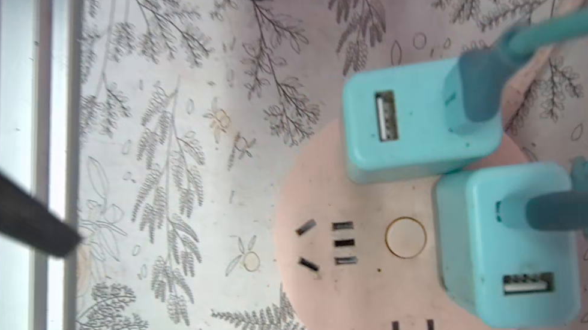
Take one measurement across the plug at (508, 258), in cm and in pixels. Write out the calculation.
Physical size ≈ 4.0 cm
Edge pixels: (501, 166), (514, 328)
Apparent size = √((514 - 501)² + (328 - 166)²) = 163 px
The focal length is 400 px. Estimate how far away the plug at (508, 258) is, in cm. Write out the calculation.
Distance = focal length × physical size / apparent size = 400 × 4.0 / 163 = 9.8 cm
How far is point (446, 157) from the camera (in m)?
0.105
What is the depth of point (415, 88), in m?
0.107
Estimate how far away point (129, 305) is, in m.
0.200
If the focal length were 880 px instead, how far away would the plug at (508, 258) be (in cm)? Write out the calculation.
Distance = focal length × physical size / apparent size = 880 × 4.0 / 163 = 21.6 cm
